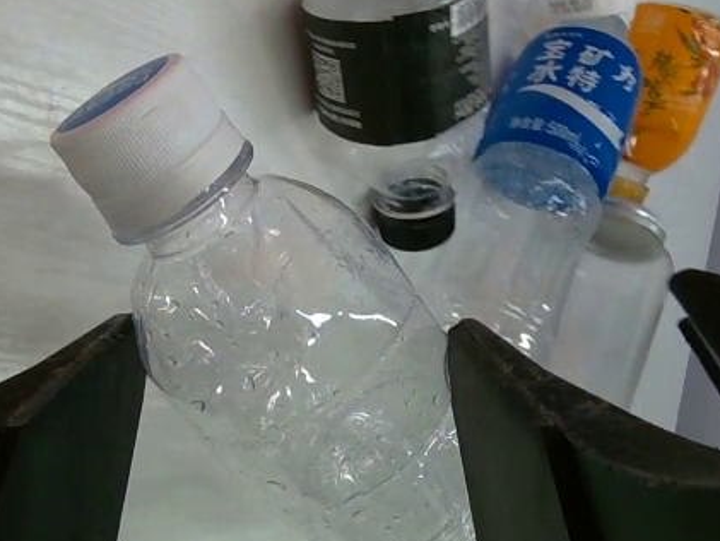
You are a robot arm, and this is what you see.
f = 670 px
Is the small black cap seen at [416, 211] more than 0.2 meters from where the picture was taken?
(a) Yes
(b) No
a
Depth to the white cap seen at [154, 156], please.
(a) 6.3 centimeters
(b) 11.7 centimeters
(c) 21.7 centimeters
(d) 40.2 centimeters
b
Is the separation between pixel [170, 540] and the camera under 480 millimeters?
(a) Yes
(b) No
a
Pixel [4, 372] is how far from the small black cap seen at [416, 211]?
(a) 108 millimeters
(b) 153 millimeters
b
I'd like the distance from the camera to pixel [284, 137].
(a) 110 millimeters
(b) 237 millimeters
b
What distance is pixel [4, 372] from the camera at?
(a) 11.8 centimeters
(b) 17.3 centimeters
b
